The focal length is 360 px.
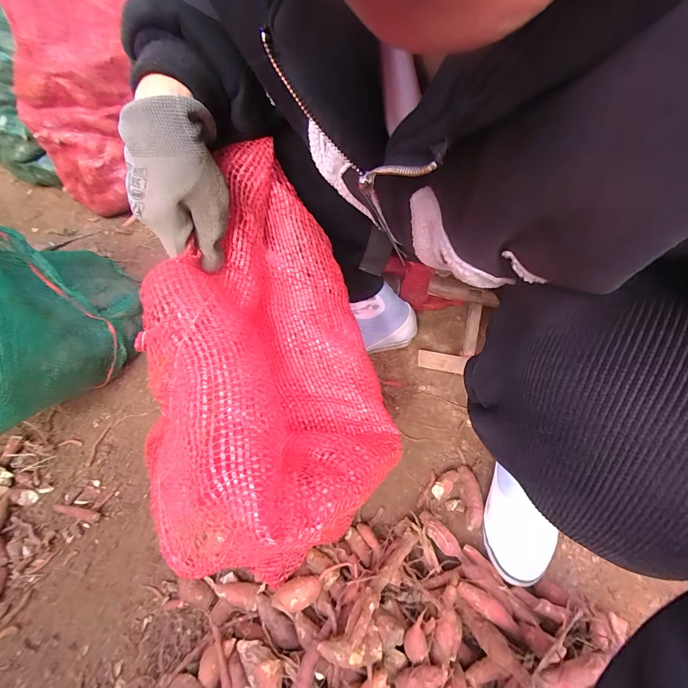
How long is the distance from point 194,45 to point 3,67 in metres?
0.995

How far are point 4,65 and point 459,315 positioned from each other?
1.198 metres

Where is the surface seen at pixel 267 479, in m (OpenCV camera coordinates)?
(-0.055, 0.096, 0.255)

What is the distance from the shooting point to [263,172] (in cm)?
33.7

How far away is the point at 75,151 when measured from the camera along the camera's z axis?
34.80 inches

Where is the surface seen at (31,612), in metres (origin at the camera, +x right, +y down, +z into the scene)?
(-0.406, 0.349, 0.467)

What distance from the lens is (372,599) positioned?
356 millimetres

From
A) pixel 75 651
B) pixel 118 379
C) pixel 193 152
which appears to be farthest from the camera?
pixel 118 379

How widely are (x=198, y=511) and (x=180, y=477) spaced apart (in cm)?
3.2

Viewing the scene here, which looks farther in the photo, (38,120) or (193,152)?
(38,120)

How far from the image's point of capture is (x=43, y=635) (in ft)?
1.484

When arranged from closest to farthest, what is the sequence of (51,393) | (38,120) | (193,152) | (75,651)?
(193,152), (75,651), (51,393), (38,120)

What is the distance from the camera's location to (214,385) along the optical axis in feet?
0.930

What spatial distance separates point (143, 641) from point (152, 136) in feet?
1.806

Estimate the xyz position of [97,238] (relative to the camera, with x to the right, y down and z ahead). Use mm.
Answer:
(-702, -302, 1023)

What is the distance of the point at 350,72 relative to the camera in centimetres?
19.3

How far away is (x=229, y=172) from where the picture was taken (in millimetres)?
326

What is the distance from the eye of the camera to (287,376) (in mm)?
374

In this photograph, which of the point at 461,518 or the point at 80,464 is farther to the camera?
the point at 80,464

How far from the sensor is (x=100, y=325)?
0.686 meters

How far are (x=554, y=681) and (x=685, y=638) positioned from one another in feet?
0.857

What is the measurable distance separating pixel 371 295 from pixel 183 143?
13.43 inches

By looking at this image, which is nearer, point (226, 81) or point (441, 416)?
point (226, 81)
